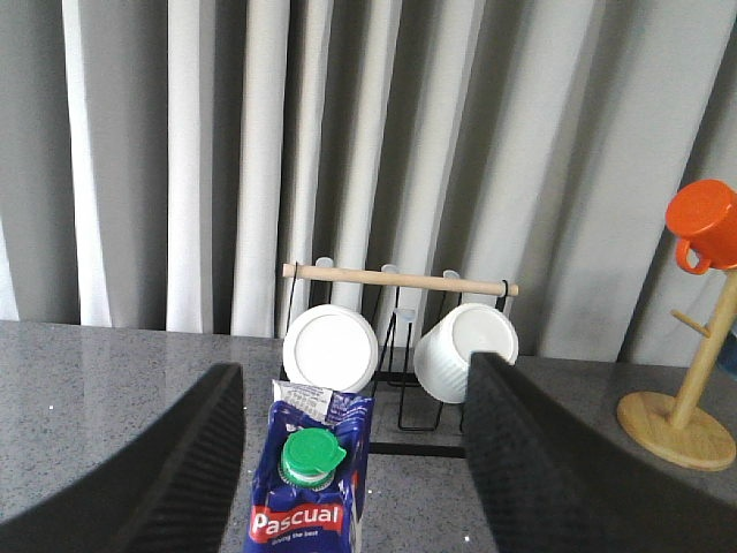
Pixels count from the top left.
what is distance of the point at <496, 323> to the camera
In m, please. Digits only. 0.558
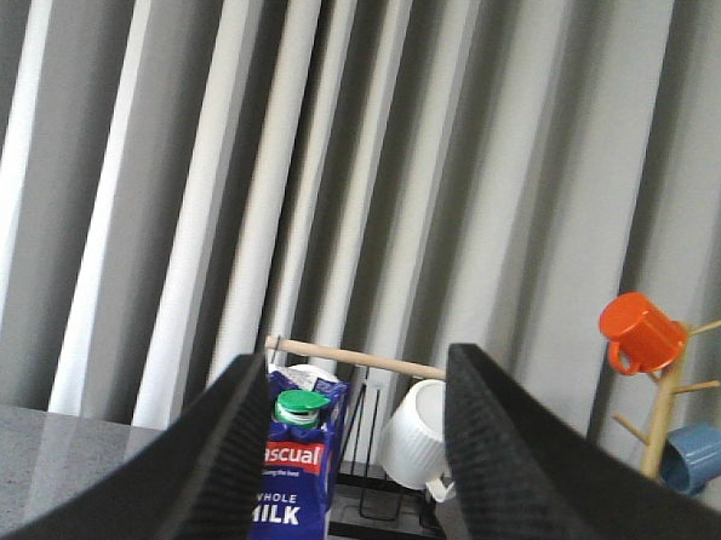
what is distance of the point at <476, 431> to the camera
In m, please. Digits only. 0.102
